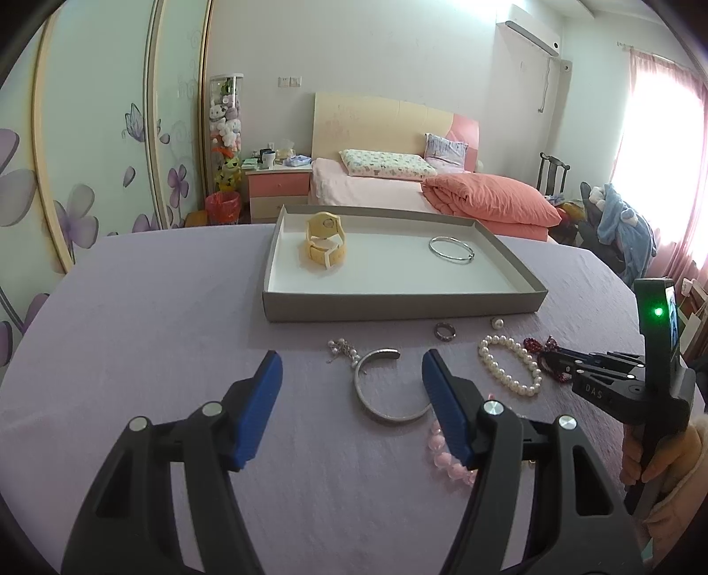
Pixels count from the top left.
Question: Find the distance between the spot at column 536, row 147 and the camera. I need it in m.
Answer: 2.3 m.

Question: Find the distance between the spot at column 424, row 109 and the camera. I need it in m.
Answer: 1.9 m.

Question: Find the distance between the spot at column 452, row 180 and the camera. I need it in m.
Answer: 1.3 m.

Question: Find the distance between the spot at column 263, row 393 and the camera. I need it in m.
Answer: 0.1 m.

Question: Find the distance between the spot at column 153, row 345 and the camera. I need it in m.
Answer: 0.2 m.

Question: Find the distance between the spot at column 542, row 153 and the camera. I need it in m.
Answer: 1.9 m.

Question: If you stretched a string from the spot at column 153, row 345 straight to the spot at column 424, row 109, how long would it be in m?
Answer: 2.4 m.

